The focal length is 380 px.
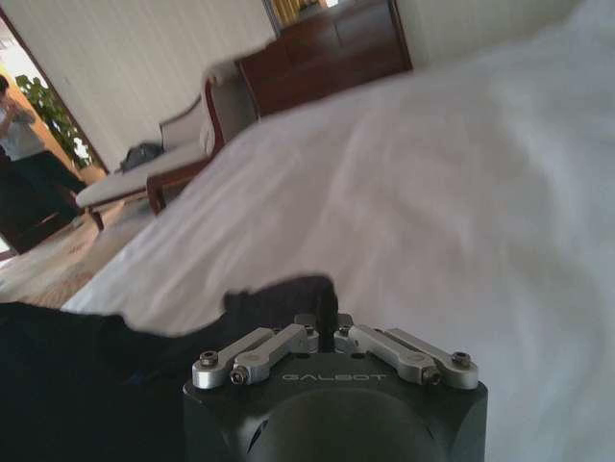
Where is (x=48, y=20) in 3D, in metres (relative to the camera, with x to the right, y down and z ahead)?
(-2.269, -1.905, 3.322)

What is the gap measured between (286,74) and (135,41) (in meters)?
1.561

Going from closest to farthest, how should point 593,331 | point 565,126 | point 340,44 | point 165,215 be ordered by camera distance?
point 593,331
point 565,126
point 165,215
point 340,44

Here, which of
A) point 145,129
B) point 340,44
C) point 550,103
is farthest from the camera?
point 145,129

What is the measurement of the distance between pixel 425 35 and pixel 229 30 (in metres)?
1.541

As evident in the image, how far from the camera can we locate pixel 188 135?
346.4 cm

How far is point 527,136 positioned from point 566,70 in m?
0.247

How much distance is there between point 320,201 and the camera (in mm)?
572

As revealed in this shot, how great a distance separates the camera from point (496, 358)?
9.87 inches

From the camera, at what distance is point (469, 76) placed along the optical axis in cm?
86.2

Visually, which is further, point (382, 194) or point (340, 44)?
point (340, 44)

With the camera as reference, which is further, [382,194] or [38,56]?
[38,56]

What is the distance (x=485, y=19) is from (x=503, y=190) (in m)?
2.852

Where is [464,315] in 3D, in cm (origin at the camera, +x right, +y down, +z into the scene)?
(12.5, 6.3, 28.9)

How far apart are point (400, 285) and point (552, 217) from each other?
153mm

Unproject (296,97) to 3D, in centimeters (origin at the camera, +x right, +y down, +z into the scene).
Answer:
(-4.7, -99.5, 273.3)

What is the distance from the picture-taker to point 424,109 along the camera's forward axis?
746 millimetres

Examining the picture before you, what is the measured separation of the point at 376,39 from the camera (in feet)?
7.938

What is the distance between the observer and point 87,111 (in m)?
3.714

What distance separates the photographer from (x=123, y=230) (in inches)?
129.34

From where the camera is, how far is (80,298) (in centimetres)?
62.9

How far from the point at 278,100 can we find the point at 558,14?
1982mm

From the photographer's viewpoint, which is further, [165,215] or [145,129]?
[145,129]
